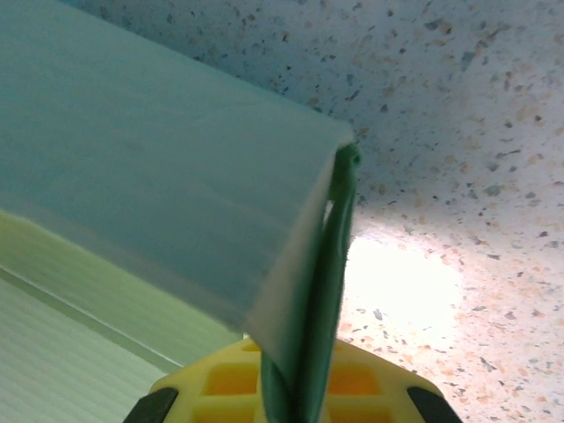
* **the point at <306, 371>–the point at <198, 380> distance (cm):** 2.0
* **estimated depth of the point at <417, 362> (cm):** 13.1
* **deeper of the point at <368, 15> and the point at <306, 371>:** point at <368, 15>
